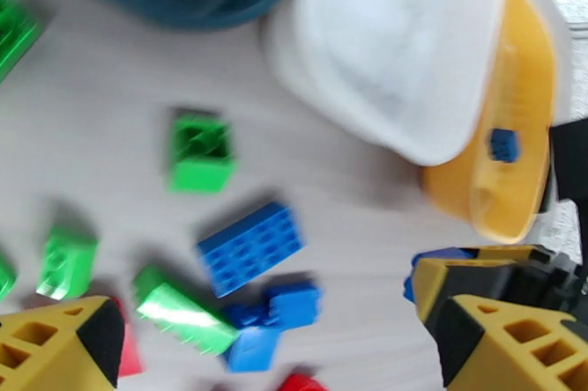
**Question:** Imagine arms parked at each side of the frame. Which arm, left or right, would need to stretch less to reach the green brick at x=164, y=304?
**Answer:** left

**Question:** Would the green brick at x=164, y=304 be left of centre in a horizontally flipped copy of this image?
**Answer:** no

